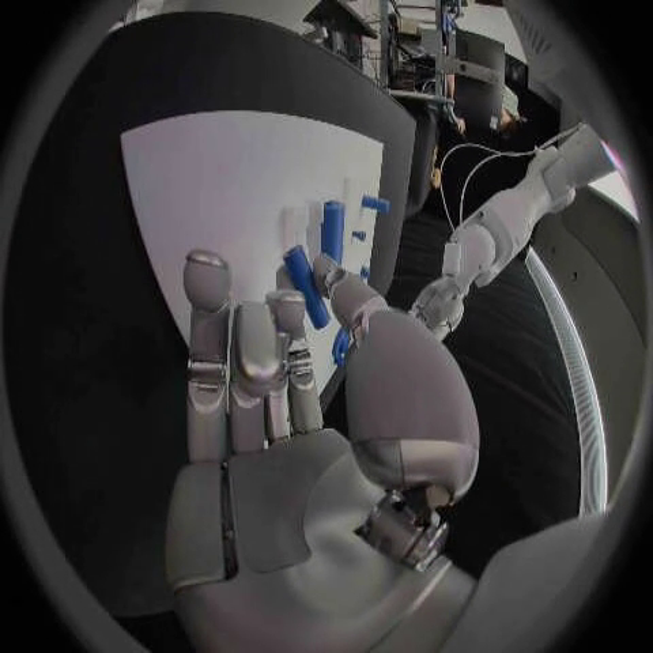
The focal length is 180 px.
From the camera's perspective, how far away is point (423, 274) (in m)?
1.437

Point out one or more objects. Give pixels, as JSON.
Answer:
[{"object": "blue peg", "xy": [306, 287]}]

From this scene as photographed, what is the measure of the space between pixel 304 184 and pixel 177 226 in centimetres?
11.9

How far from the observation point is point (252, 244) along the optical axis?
0.135 meters

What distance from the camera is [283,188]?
0.139 meters

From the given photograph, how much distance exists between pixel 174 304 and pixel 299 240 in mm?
128

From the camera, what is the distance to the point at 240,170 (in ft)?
0.336

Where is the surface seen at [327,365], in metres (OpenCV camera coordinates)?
(0.014, 0.066, 0.379)

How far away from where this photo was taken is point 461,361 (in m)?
0.911

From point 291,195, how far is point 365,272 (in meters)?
0.218

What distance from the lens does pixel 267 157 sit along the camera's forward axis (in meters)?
0.115

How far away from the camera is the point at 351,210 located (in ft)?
0.816

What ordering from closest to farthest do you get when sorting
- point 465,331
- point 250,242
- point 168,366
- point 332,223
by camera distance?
point 168,366
point 250,242
point 332,223
point 465,331

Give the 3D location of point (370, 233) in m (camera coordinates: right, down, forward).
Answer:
(0.105, -0.156, 0.357)

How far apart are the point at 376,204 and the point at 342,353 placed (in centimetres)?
24.0

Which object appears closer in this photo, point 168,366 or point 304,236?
point 168,366

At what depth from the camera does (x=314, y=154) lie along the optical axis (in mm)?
153

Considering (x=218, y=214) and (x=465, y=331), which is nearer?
(x=218, y=214)
